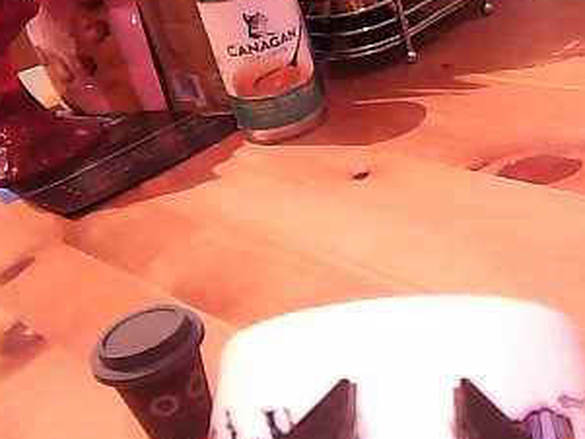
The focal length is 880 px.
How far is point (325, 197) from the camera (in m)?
0.43
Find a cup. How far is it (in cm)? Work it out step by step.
Location: (146, 356)
Opposite edges: (107, 384), (204, 373)
Size in pixels = √((204 - 107)² + (384 - 373)²) = 98 px
Physical size ≈ 3.0 cm
Distance from the camera = focal length × physical size / size in pixels = 880 × 3.0 / 98 = 26.9 cm
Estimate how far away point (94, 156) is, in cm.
55.6
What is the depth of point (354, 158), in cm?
46.8
